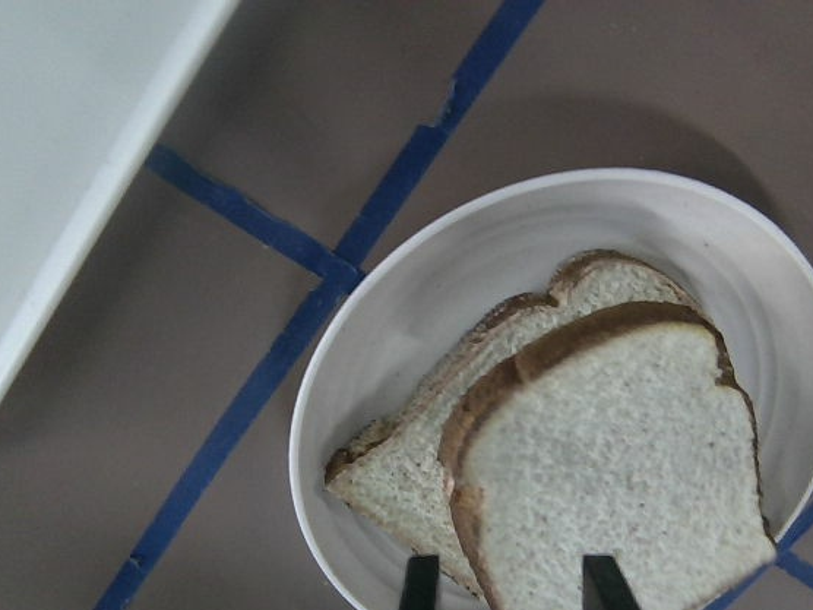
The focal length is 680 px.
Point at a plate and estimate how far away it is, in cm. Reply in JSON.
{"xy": [497, 247], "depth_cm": 21.7}
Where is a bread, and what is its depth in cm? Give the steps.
Location: (609, 439)
Edge pixels: (466, 551), (751, 408)
Apparent size = sqrt((751 - 466)**2 + (551 - 408)**2) = 319 px
True size ~ 10.5 cm
Distance from the camera = focal length * true size / apparent size = 680 * 10.5 / 319 = 22.4 cm
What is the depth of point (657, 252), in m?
0.230
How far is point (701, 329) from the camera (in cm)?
21.1
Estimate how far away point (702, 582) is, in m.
0.245
